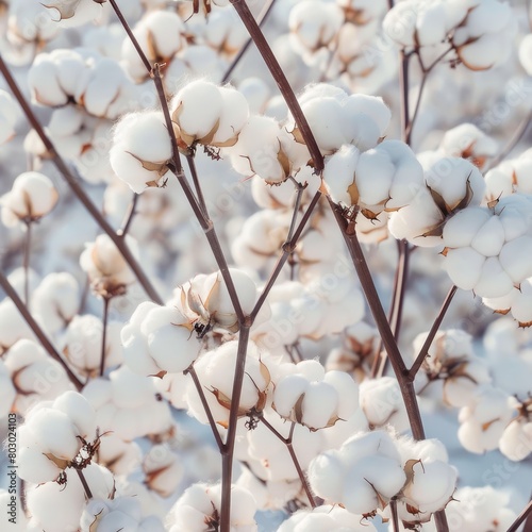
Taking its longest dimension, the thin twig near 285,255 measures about 11.6cm.
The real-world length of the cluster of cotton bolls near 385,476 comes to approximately 11.3cm.
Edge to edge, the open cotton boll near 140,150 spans 6.3cm.
